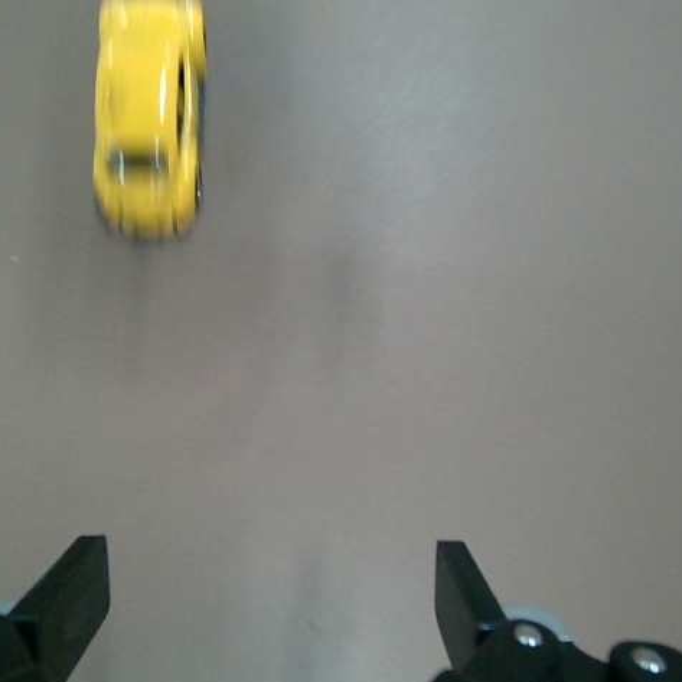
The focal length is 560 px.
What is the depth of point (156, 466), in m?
0.258
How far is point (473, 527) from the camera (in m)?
0.266
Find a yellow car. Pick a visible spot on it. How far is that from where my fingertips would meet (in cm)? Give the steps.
Where the fingertips would meet: pixel (276, 551), depth ~ 16.4 cm
Yellow car: pixel (152, 72), depth ~ 20.8 cm
Forward = object depth - fingertip depth = 20.8 - 16.4 = 4.4 cm
Right of the fingertips ~ -5.0 cm
Down from the fingertips ~ -16.3 cm
Straight-line distance = sqrt(forward**2 + right**2 + down**2) = sqrt(4.4**2 + (-5.0)**2 + (-16.3)**2) = 17.6 cm
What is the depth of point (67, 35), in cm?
26.7
